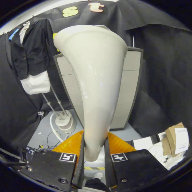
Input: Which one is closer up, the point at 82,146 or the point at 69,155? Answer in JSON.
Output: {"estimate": "point at 69,155"}
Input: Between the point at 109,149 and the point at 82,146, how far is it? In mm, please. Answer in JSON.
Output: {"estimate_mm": 34}
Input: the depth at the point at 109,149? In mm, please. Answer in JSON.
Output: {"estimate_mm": 81}
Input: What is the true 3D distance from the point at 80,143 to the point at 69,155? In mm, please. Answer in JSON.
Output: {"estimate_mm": 37}
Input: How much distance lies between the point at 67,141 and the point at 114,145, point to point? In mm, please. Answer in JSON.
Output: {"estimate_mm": 63}
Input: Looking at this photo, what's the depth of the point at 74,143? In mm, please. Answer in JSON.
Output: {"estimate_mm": 93}
